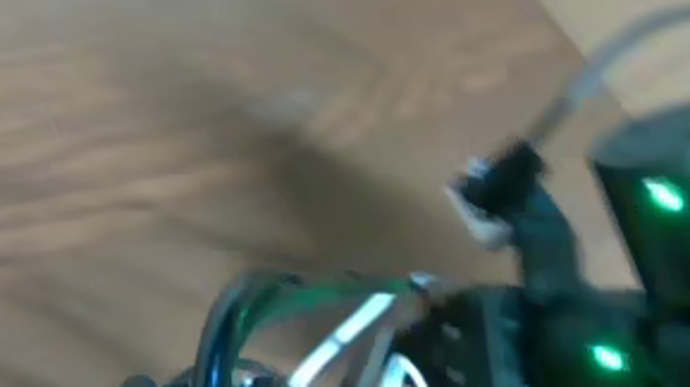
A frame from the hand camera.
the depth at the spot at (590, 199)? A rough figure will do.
79 centimetres
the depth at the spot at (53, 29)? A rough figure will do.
47 centimetres
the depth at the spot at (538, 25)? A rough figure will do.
94 centimetres
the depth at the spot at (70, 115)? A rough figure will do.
44 centimetres
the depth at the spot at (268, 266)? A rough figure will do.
49 centimetres
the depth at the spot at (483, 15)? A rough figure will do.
86 centimetres
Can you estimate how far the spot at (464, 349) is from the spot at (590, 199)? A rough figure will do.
44 centimetres
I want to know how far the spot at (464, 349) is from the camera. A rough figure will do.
39 centimetres
